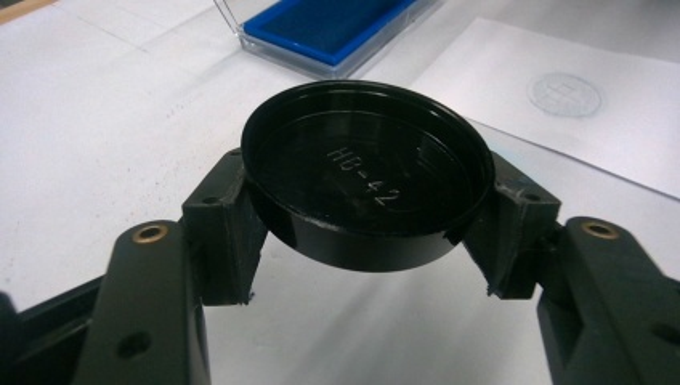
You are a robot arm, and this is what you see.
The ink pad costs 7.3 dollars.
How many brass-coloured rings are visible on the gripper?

Two

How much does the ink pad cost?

The ink pad costs 7.3 dollars.

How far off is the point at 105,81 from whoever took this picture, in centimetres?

~23.9 cm

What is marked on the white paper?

A faint circular stamp mark

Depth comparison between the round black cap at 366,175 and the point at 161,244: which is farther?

the round black cap at 366,175

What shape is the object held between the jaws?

Round and shallow

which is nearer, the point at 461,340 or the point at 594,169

the point at 461,340

